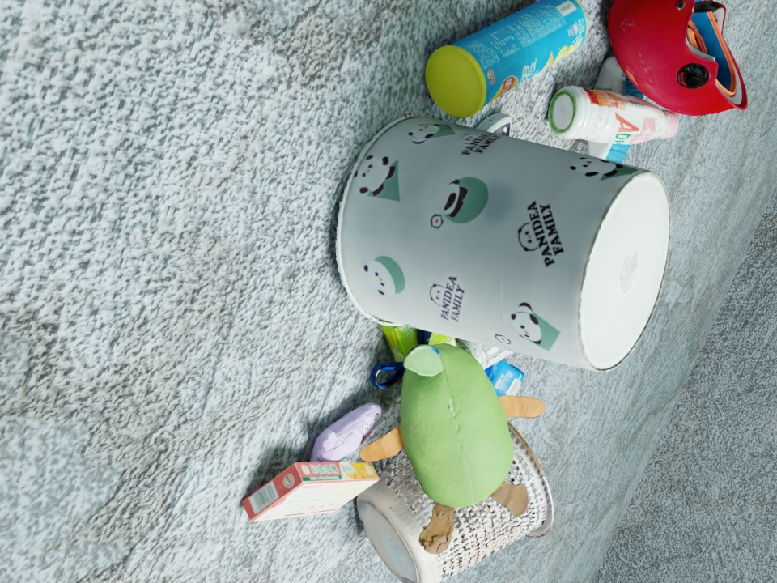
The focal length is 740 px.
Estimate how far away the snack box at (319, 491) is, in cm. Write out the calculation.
Edge pixels: (246, 497), (377, 481)
True size ≈ 14.8 cm
Apparent size = √((377 − 246)² + (497 − 481)²) = 132 px
Distance = focal length × true size / apparent size = 740 × 14.8 / 132 = 83.0 cm
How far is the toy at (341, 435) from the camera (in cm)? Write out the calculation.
Edge pixels: (310, 460), (381, 409)
True size ≈ 10.1 cm
Apparent size = √((381 − 310)² + (460 − 409)²) = 87 px
Distance = focal length × true size / apparent size = 740 × 10.1 / 87 = 85.9 cm
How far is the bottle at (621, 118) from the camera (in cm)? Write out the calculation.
Edge pixels: (548, 109), (678, 128)
True size ≈ 17.8 cm
Apparent size = √((678 − 548)² + (128 − 109)²) = 131 px
Distance = focal length × true size / apparent size = 740 × 17.8 / 131 = 100.5 cm
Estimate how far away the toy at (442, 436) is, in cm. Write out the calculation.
Edge pixels: (451, 345), (428, 552)
True size ≈ 24.4 cm
Apparent size = √((451 − 428)² + (552 − 345)²) = 208 px
Distance = focal length × true size / apparent size = 740 × 24.4 / 208 = 86.8 cm
